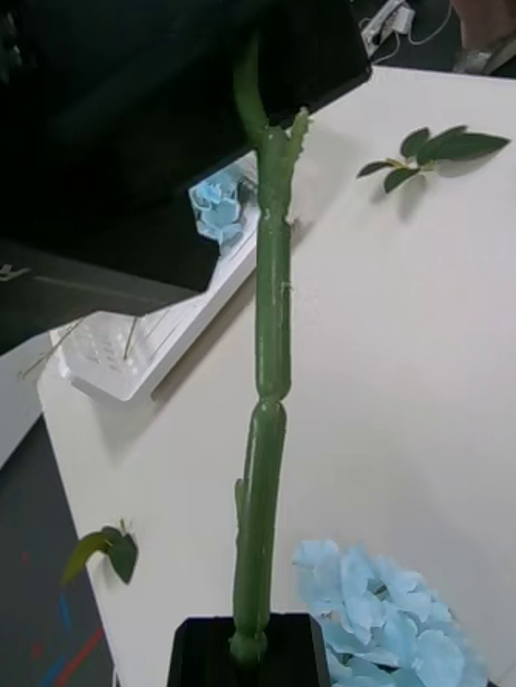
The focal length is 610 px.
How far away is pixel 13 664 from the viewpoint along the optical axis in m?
2.133

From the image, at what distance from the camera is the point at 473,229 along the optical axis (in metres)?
0.569

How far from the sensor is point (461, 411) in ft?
1.612

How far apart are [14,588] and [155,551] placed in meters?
2.024

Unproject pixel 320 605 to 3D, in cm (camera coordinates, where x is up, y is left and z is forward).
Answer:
(-15.3, -3.6, 35.7)

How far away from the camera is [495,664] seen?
392 millimetres

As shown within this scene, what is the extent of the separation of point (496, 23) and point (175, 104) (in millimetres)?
1831

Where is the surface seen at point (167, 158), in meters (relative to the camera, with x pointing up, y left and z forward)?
(0.043, 0.021, 0.139)

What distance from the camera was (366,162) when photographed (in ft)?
2.390

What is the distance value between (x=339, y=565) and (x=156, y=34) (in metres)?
0.341

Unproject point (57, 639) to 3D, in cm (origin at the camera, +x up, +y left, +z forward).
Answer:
(-99.7, 67.2, 202.1)

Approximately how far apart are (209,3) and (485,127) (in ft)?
1.902

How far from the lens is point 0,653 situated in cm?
221.7

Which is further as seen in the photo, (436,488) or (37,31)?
(436,488)

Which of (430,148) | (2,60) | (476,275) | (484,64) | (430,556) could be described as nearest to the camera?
(2,60)

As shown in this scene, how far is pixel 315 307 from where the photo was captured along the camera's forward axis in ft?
2.196

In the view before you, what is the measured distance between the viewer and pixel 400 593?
1.292 feet

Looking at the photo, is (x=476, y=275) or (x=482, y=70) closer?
(x=476, y=275)

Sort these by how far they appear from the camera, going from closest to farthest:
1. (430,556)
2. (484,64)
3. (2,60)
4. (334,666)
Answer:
1. (2,60)
2. (334,666)
3. (430,556)
4. (484,64)

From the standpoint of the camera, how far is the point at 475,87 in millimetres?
662

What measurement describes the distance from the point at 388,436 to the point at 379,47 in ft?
7.133

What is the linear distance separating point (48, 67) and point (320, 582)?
331 millimetres

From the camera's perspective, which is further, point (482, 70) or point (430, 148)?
point (482, 70)
